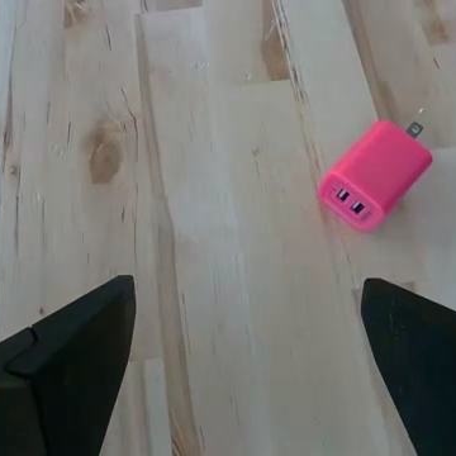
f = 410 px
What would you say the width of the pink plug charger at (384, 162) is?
Approximately 3 cm.
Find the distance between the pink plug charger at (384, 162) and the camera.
I'd say 19 cm.
